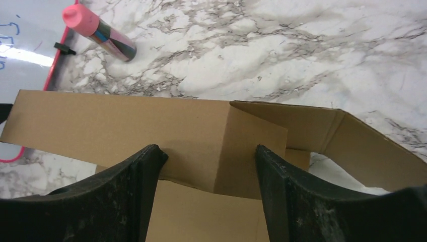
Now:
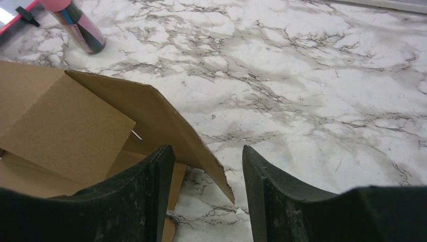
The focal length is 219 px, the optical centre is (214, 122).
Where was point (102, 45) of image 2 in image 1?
[134, 49]
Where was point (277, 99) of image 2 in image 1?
[317, 39]
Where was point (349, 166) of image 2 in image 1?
[415, 79]
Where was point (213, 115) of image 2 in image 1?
[259, 77]
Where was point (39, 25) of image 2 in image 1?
[75, 53]
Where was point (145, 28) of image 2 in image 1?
[165, 19]
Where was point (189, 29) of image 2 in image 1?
[205, 3]
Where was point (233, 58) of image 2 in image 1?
[259, 15]
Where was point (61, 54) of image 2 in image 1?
[104, 71]
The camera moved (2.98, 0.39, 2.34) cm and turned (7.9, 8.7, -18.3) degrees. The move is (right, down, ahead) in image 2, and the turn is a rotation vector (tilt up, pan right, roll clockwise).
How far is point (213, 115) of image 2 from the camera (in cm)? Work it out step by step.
Match in image 1: (259, 77)
Lens distortion: small
Corrected for the turn = (259, 77) rotated by (-7.9, -8.7, 18.3) degrees = (232, 119)
Parallax in x = 232 - 213 = 19 px
Pixels from centre = 232 - 214 = 18 px
Depth = (focal length × move right - pixels from centre × move ahead) / parallax = (219 × 2.98 - 18 × 2.34) / 19 = (652.62 - 42.12) / 19 = 610.5 / 19 = 32.1 cm
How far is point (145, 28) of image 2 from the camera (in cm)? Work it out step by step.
Match in image 1: (165, 19)
Lens distortion: small
Corrected for the turn = (165, 19) rotated by (-7.9, -8.7, 18.3) degrees = (163, 36)
Parallax in x = 163 - 145 = 18 px
Pixels from centre = 163 - 214 = -51 px
Depth = (focal length × move right - pixels from centre × move ahead) / parallax = (219 × 2.98 - (-51) × 2.34) / 18 = (652.62 - (-119.34)) / 18 = 771.96 / 18 = 42.9 cm
